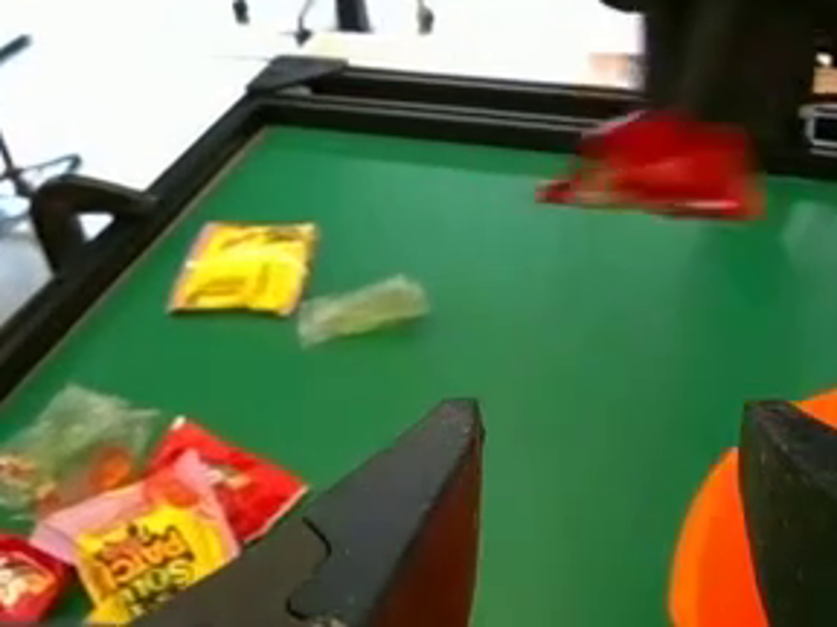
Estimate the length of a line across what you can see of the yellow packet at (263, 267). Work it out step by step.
True size ≈ 7.2 cm
Endpoints: (186, 264), (305, 270)
Apparent size = sqrt((305 - 186)^2 + (270 - 264)^2) = 119 px
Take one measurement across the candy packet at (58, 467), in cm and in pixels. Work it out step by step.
True size ≈ 7.1 cm
Endpoints: (6, 512), (132, 405)
Apparent size = sqrt((132 - 6)^2 + (512 - 405)^2) = 165 px
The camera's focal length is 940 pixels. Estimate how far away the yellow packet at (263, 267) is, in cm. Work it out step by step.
Depth = focal length * true size / apparent size = 940 * 7.2 / 119 = 56.9 cm
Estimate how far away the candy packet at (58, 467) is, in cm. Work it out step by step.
Depth = focal length * true size / apparent size = 940 * 7.1 / 165 = 40.4 cm
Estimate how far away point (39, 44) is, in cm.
301.7
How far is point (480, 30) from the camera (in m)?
2.895
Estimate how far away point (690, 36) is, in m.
0.288
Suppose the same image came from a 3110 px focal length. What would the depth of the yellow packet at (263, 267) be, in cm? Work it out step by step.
Depth = focal length * true size / apparent size = 3110 * 7.2 / 119 = 188.2 cm
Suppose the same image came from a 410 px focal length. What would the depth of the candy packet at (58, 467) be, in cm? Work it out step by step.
Depth = focal length * true size / apparent size = 410 * 7.1 / 165 = 17.6 cm
